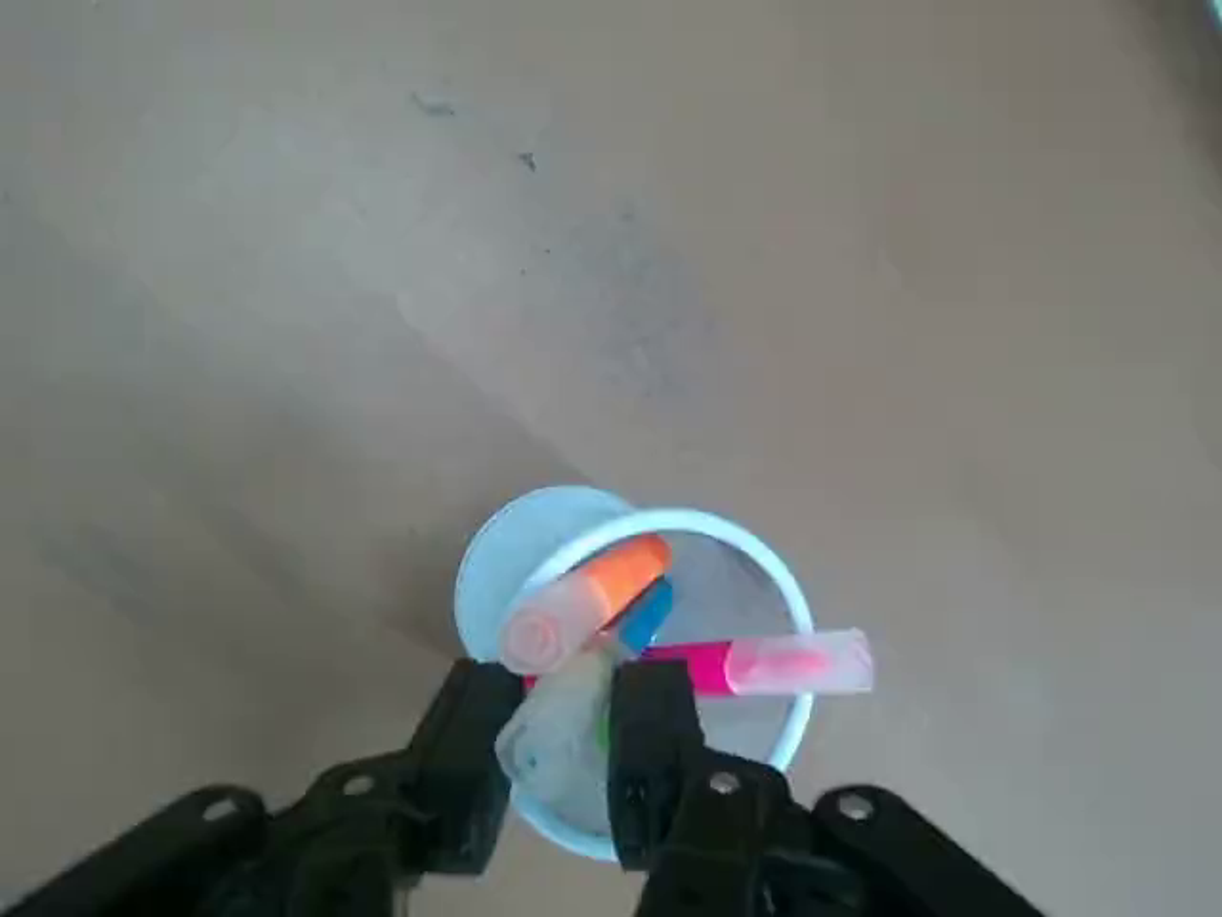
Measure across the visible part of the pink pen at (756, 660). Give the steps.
True span ≈ 1.4 cm
Edges: (756, 639), (758, 695)
Span in the image = √((758 − 756)² + (695 − 639)²) = 56 px
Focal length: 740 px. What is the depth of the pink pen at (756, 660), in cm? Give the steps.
Distance from the camera = focal length × true span / span in the image = 740 × 1.4 / 56 = 18.5 cm
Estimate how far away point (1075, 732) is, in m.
0.37
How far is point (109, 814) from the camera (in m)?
0.23
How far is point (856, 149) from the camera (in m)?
0.29
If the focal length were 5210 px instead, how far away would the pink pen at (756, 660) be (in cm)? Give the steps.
Distance from the camera = focal length × true span / span in the image = 5210 × 1.4 / 56 = 130.2 cm
